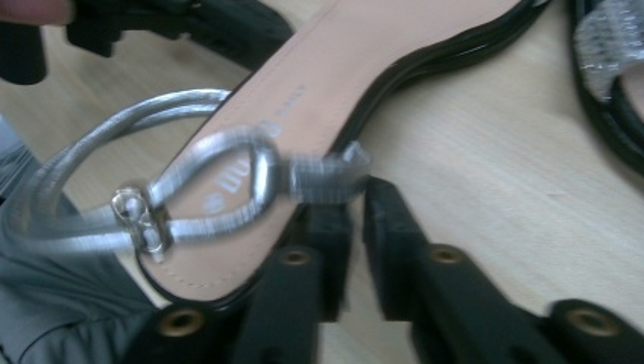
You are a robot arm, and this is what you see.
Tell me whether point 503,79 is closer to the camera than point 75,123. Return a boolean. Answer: true
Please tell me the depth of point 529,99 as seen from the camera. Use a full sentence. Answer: The camera sees point 529,99 at a depth of 136 millimetres.
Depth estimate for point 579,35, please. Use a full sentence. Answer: The camera sees point 579,35 at a depth of 119 millimetres.
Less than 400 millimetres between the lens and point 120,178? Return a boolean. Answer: true
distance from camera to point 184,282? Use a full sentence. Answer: From the look of it, point 184,282 is 92 millimetres from the camera.
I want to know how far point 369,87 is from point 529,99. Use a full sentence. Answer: From point 369,87 to point 529,99 it is 75 millimetres.
